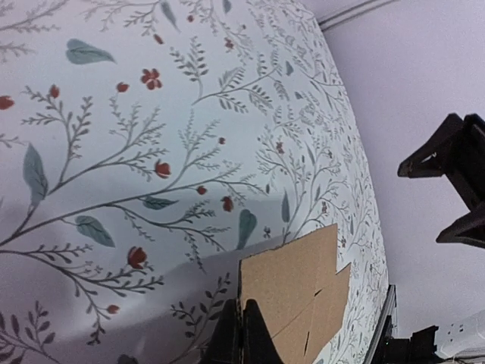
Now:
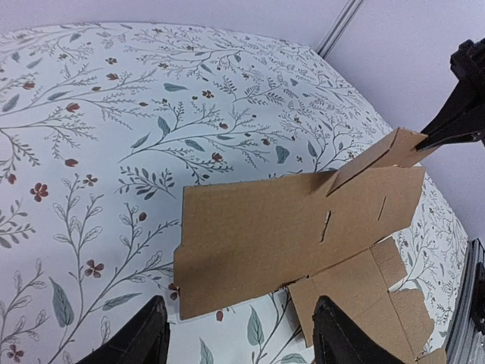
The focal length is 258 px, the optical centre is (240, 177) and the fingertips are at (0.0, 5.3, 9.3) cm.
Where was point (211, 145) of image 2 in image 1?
[130, 228]
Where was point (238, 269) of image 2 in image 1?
out of view
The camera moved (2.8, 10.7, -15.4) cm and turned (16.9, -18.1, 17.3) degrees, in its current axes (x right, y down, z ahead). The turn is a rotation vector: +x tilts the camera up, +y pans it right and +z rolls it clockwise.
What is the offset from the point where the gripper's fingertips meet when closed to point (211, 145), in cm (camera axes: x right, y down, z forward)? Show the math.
In image 1: (130, 228)
Lens distortion: significant, but it mostly cancels in the depth
Without the rotation = (130, 228) rotated by (-16.9, 18.1, -17.3) degrees = (242, 328)
Disparity in y = 328 − 145 = 183 px
Pixels from centre = 328 − 177 = 151 px
Depth = (focal length × move down − pixels from centre × move ahead) / disparity = (258 × 10.7 − 151 × (-15.4)) / 183 = (2760.6 − (-2325.4)) / 183 = 5086 / 183 = 27.8 cm
Right of the camera = (x − centre x) × depth / focal length = (211 − 240) × 27.8 / 258 = -3.1 cm
Down from the camera = (y − centre y) × depth / focal length = (145 − 177) × 27.8 / 258 = -3.4 cm
From the fingertips = (right, down, depth) − fingertips = (-3.1, -3.4, 27.8) − (0.0, 5.3, 9.3) = (-3.1, -8.7, 18.5) cm
Between the fingers? no
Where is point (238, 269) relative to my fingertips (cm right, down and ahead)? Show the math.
In image 1: out of view, so can't triangulate
Depth ≈ 16.4 cm
Right of the camera ≈ -0.1 cm
Down from the camera ≈ 6.1 cm
From the fingertips = (right, down, depth) − fingertips = (-0.1, 6.1, 16.4) − (0.0, 5.3, 9.3) = (-0.1, 0.8, 7.1) cm
Between the fingers? no
